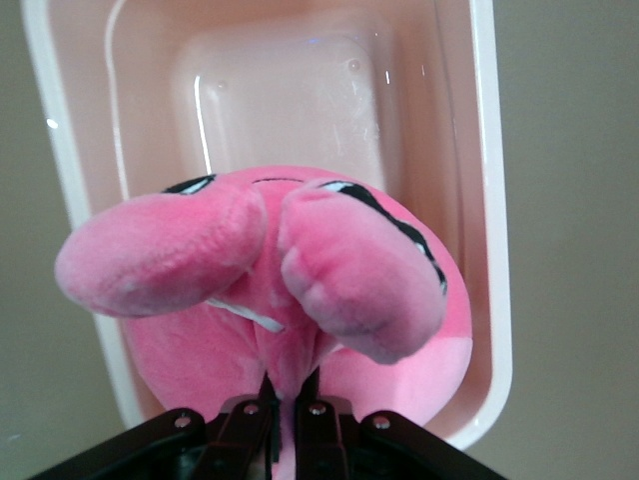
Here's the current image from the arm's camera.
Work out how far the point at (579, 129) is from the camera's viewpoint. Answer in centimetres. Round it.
33 centimetres.

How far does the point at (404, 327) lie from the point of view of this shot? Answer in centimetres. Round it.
12 centimetres.

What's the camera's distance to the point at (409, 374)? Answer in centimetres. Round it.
16 centimetres.

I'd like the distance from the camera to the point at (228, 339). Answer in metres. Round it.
0.17 metres.

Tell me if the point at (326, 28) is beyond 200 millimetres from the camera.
Yes.

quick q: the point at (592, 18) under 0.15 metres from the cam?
No.

